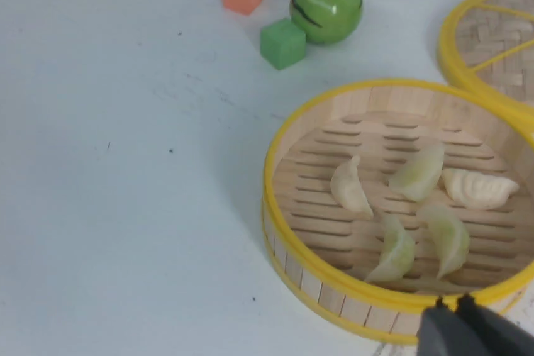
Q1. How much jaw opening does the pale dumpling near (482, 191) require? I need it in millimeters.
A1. Close to 30 millimeters.

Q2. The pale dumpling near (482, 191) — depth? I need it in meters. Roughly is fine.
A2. Looks like 0.46 meters.

